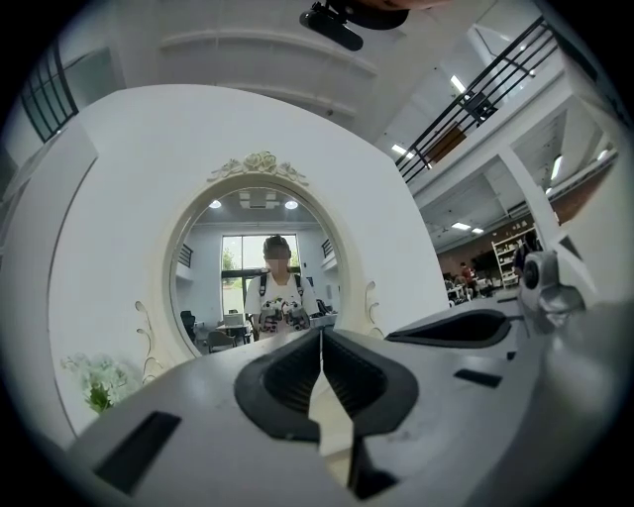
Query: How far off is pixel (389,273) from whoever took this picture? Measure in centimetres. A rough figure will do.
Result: 49 centimetres.
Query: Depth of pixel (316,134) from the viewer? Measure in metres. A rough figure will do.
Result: 0.64 metres.
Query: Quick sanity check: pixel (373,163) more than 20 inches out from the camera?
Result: Yes.
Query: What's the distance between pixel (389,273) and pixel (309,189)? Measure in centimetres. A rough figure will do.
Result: 39 centimetres.
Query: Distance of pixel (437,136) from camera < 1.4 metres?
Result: No.
